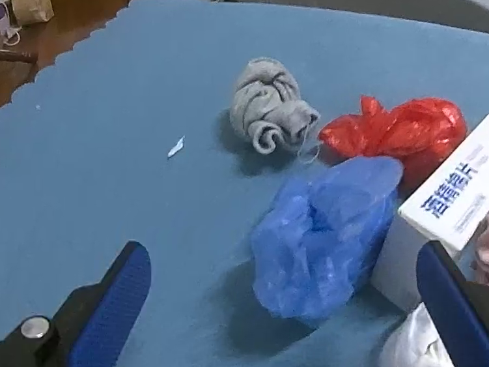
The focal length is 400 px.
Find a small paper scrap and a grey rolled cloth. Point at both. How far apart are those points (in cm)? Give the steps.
Small paper scrap: at (176, 148), depth: about 26.5 cm
Grey rolled cloth: at (267, 106), depth: about 24.0 cm
Difference in the image plane: about 6.8 cm
Depth difference = 26.5 - 24.0 = 2.5 cm
Total distance = sqrt(difference in the image plane^2 + depth difference^2) = sqrt(6.8^2 + 2.5^2) = 7.2 cm
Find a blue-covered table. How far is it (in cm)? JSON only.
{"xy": [85, 122], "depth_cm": 28.9}
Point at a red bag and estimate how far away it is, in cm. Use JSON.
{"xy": [391, 128], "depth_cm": 22.1}
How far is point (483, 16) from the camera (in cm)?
76.1
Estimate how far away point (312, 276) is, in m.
0.132
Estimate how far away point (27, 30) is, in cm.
182.3
